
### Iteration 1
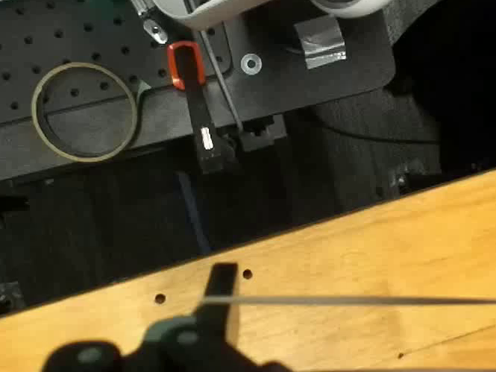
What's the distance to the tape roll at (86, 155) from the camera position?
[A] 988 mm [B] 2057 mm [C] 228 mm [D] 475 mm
[D] 475 mm

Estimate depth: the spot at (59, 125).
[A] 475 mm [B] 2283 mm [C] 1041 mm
[A] 475 mm

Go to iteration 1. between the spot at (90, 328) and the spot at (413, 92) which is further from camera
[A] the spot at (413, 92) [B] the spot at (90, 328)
[A] the spot at (413, 92)


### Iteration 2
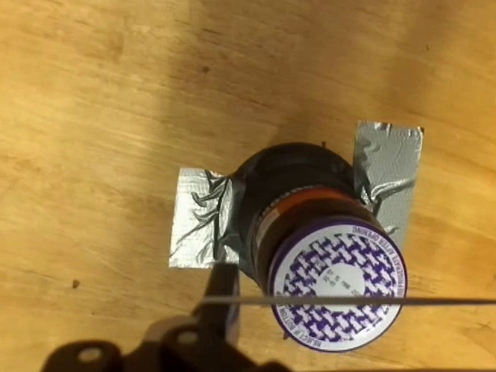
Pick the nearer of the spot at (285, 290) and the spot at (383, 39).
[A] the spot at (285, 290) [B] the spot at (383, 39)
[A] the spot at (285, 290)

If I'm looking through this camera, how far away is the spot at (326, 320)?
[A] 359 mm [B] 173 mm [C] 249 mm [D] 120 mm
[C] 249 mm

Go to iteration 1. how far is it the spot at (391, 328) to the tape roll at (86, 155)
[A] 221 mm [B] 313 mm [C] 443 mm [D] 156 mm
[B] 313 mm

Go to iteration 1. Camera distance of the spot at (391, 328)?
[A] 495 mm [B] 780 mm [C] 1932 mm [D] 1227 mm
[A] 495 mm

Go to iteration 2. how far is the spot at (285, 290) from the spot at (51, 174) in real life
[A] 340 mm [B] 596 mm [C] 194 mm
[C] 194 mm

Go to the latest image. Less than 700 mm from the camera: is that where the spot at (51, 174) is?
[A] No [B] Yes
[B] Yes

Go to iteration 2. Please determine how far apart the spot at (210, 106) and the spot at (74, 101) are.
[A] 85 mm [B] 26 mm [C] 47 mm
[A] 85 mm

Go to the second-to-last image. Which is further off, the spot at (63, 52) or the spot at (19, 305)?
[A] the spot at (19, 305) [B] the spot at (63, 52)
[A] the spot at (19, 305)

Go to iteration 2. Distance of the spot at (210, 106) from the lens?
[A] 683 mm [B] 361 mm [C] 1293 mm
[B] 361 mm

